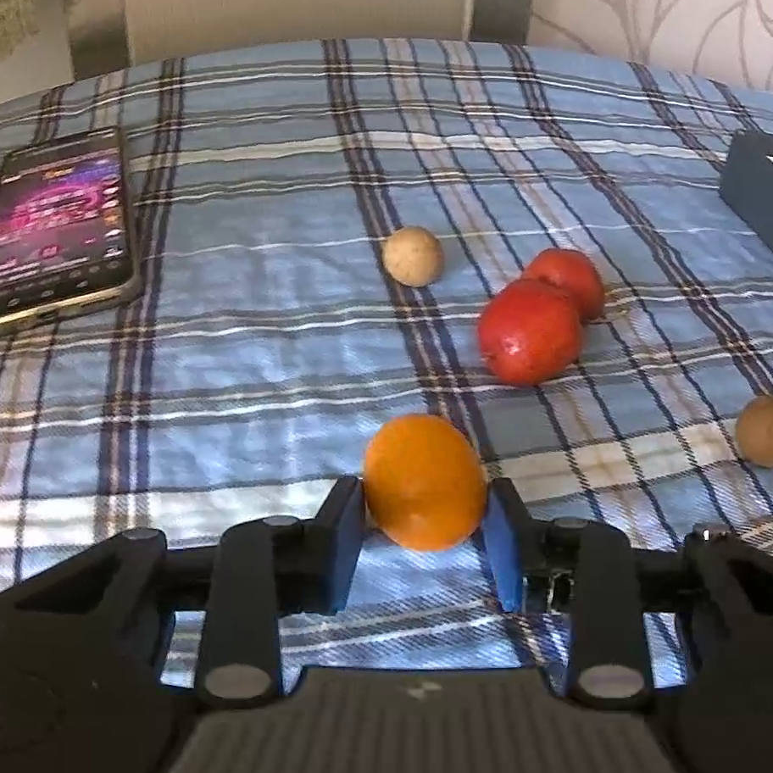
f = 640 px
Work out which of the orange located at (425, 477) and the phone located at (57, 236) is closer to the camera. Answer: I'd say the orange.
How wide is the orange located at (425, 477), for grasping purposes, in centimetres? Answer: I'd say 2.9 cm.
